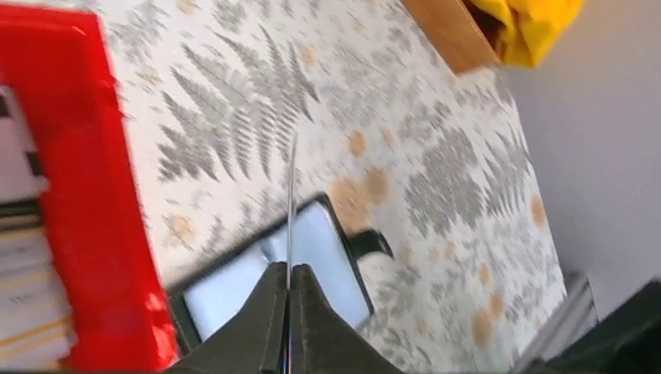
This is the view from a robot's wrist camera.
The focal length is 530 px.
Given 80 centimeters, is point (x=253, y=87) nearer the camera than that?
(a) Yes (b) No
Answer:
(a) Yes
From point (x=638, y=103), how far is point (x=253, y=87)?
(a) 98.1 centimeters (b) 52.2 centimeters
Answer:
(b) 52.2 centimeters
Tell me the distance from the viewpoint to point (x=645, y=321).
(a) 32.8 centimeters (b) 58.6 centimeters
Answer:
(a) 32.8 centimeters
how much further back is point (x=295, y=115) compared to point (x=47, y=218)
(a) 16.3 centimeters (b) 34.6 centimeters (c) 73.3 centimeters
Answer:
(a) 16.3 centimeters
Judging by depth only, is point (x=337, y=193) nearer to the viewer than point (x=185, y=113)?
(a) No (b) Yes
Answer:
(a) No
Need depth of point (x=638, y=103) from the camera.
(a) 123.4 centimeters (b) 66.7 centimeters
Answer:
(b) 66.7 centimeters
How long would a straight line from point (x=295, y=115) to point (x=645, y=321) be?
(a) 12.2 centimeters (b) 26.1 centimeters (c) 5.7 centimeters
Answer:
(b) 26.1 centimeters
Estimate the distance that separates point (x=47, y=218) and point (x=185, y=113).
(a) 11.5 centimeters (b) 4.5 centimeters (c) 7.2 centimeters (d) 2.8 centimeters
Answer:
(a) 11.5 centimeters
